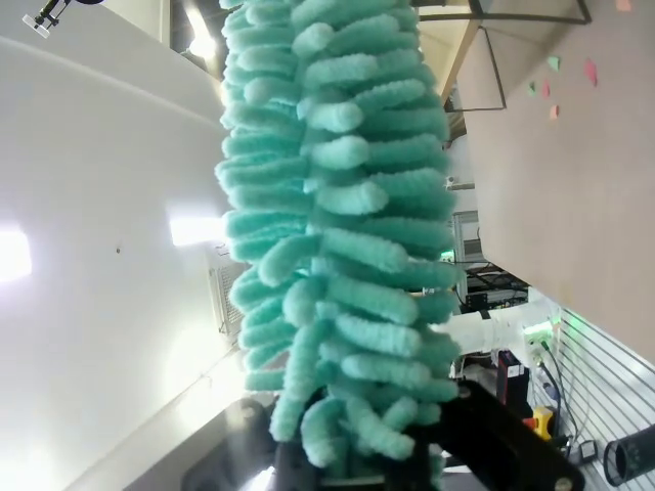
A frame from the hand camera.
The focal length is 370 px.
Question: depth of the point at column 193, row 151
(in metres) Digits only.
Answer: 2.83

Question: What's the depth of the point at column 129, row 414 in this frame in metres? Digits only.
Answer: 1.77

Question: Range to the point at column 136, row 238 in metres? Digits only.
Answer: 2.09

Question: Camera-to-point at column 58, row 225 range in metres? Digits only.
Answer: 1.50

Question: Find the distance between the point at column 564, row 210 and the point at column 193, row 151. (in metres) Digits only.
Answer: 2.87

Question: What's the distance from my viewpoint to the point at column 56, row 36 in metres? Digits only.
Answer: 1.38

Question: How far from the point at column 129, row 414 is the point at column 524, row 73 in metres? Digits only.
Answer: 2.32

Question: Estimate how far from the lens the point at column 564, row 210 is. (in metres) Digits only.
Answer: 0.50

